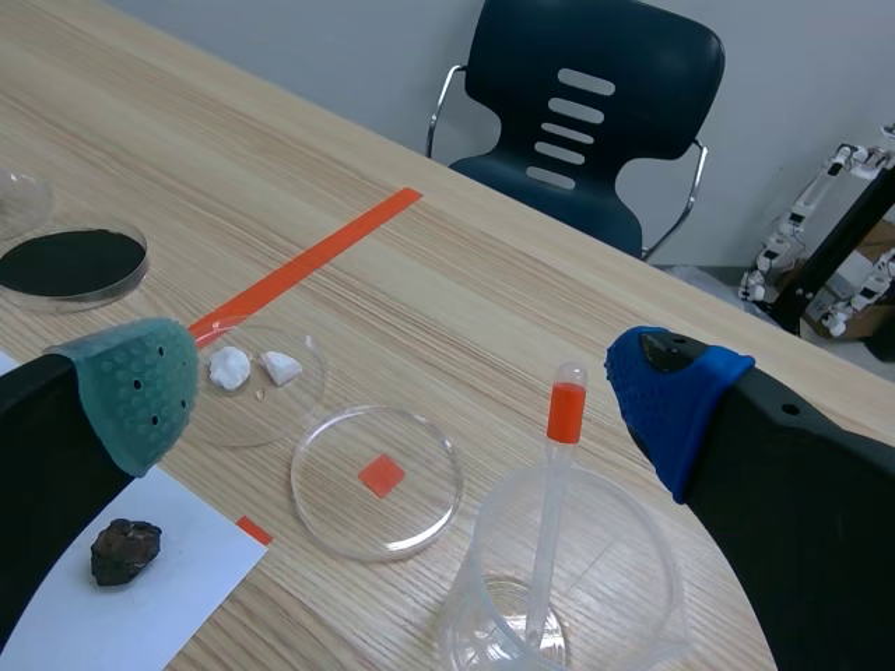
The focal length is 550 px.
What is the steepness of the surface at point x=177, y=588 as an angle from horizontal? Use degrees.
0 deg
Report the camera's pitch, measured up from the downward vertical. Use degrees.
46 deg
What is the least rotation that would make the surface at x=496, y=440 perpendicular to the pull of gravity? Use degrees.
0 deg
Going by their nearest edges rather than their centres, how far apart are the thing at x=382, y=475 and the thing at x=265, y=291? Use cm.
13.7 centimetres
